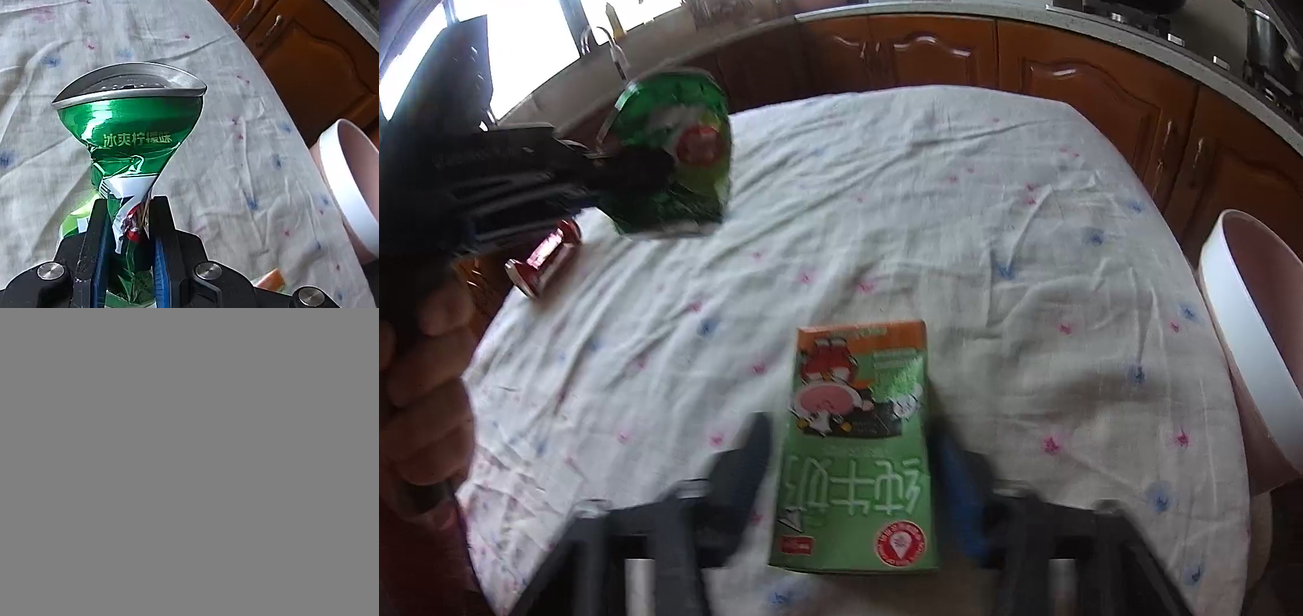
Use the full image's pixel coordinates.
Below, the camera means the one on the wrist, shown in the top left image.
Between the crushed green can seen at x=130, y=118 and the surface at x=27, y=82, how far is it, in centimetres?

17.2

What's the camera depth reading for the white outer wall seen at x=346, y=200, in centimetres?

35.0

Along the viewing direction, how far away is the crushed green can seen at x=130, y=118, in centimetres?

8.7

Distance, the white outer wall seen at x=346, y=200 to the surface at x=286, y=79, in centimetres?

59.1

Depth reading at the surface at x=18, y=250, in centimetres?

16.0

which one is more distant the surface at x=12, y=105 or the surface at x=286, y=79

surface at x=286, y=79

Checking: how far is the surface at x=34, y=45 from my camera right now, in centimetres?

24.3

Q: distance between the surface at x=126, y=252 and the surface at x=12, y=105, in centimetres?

16.6

